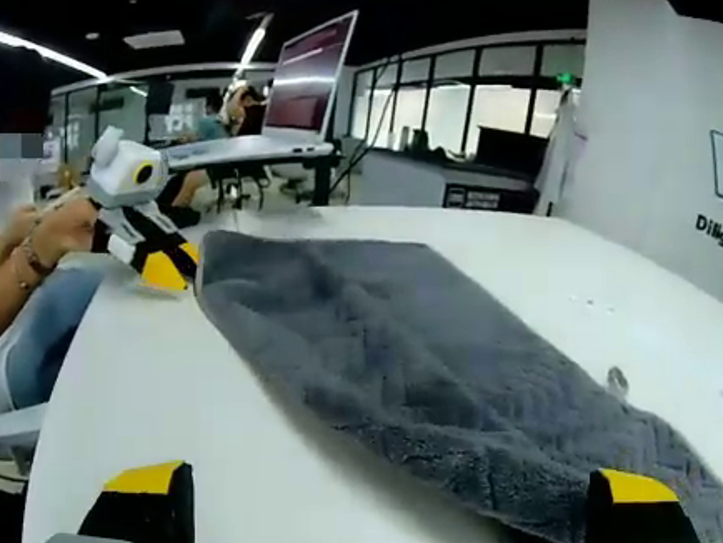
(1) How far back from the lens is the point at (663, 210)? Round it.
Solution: approx. 177 centimeters
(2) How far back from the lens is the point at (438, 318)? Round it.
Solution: approx. 31 centimeters
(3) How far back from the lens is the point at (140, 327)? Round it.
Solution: approx. 26 centimeters
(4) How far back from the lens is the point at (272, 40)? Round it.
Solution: approx. 490 centimeters
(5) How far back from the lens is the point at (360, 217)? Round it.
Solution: approx. 65 centimeters
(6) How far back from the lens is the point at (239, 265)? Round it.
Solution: approx. 38 centimeters
